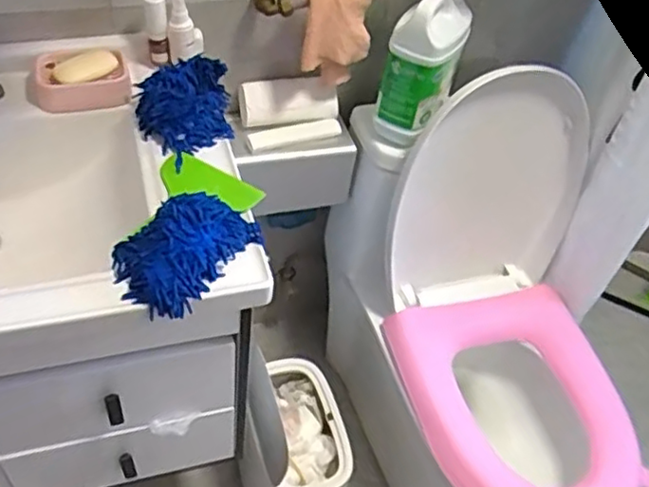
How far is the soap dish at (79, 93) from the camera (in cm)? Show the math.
Endpoints: (26, 86), (130, 77)
Physical span ≈ 14.3 cm
Apparent span = √((130 - 26)² + (86 - 77)²) = 104 px
Focal length ≈ 670 px
Distance = focal length × physical span / apparent span = 670 × 14.3 / 104 = 92.1 cm
